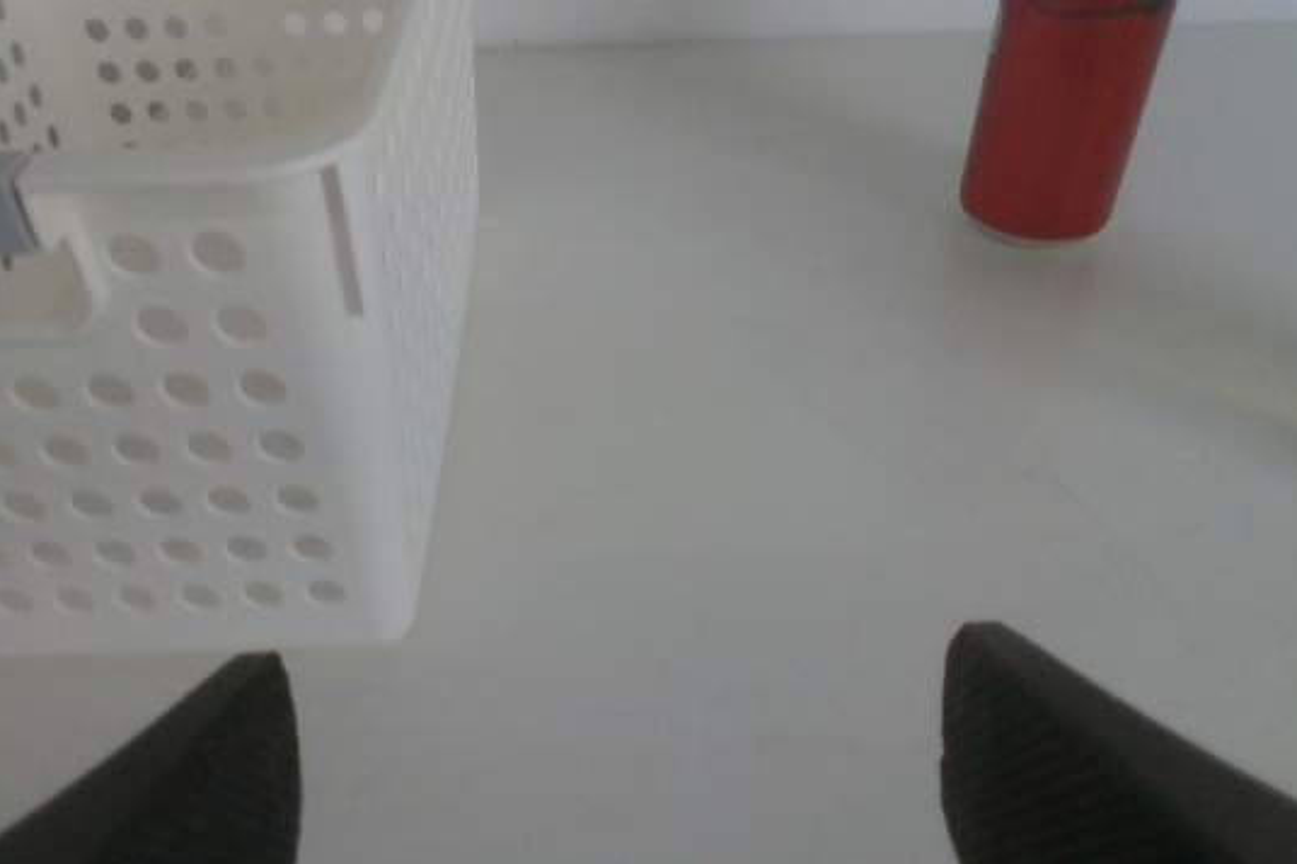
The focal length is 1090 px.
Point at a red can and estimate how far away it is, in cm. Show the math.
Location: (1075, 47)
Edges: (983, 94), (1137, 128)
Apparent size = √((1137 − 983)² + (128 − 94)²) = 158 px
Physical size ≈ 5.4 cm
Distance from the camera = focal length × physical size ÷ apparent size = 1090 × 5.4 ÷ 158 = 37.3 cm
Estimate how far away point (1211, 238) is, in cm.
41.6
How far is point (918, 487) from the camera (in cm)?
31.5
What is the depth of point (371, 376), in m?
0.21
